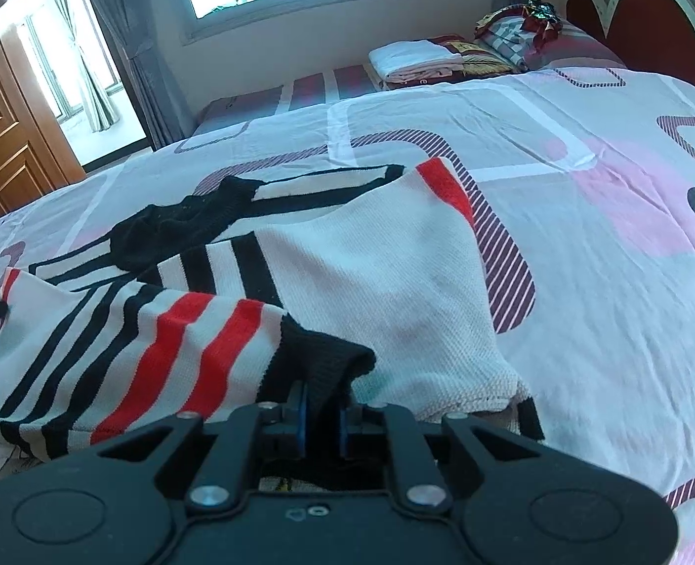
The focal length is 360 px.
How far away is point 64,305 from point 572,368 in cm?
35.5

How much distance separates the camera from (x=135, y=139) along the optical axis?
2.81 m

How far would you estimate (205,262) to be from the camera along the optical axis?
0.760 feet

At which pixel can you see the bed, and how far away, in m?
[576, 216], 0.224 m

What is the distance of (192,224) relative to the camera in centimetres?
28.5

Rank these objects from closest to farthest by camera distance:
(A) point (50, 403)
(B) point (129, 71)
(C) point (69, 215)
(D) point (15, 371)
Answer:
(A) point (50, 403), (D) point (15, 371), (C) point (69, 215), (B) point (129, 71)

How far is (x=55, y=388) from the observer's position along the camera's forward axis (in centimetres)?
17.1

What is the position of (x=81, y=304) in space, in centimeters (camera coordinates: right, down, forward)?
(-20.4, 1.4, 23.0)

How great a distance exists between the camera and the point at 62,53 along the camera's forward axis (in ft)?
7.10

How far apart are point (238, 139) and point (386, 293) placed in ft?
1.11

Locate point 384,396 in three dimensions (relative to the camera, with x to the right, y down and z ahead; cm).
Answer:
(1.5, 4.6, 14.4)

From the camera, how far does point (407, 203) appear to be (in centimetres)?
23.5

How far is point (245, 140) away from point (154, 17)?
5.425 ft

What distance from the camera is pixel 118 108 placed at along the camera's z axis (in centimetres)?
269.5

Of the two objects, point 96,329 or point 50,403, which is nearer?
point 50,403

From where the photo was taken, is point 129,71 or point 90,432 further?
point 129,71

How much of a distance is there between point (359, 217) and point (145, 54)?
1.80 m

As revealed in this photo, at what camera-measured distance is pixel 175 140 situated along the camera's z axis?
5.296 ft
